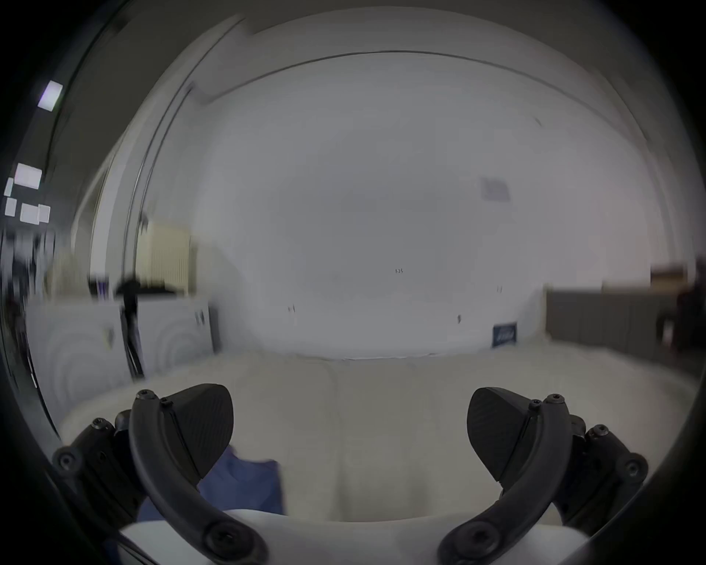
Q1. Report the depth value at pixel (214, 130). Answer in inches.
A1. 56.0 in

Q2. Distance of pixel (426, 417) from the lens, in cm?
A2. 47.5 cm

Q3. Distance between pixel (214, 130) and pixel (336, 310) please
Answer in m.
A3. 2.146 m

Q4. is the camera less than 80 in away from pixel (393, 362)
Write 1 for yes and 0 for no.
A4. 1

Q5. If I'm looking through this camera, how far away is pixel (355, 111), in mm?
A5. 1190 mm

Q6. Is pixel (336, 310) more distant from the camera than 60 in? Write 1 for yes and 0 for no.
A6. 0

